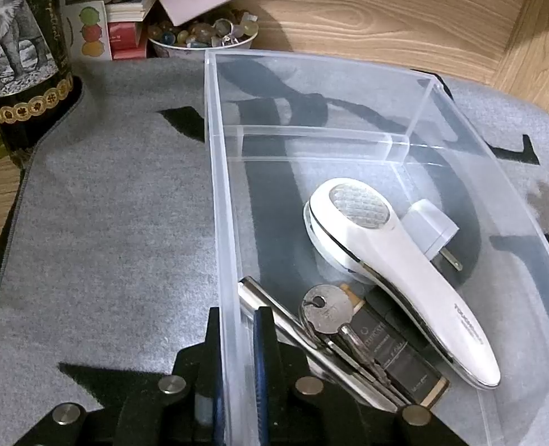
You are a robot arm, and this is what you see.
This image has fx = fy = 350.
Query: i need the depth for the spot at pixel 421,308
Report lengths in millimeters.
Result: about 157 mm
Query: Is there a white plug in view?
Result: yep
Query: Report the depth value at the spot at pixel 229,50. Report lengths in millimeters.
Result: about 185 mm
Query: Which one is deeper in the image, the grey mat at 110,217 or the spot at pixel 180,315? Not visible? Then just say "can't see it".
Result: the grey mat at 110,217
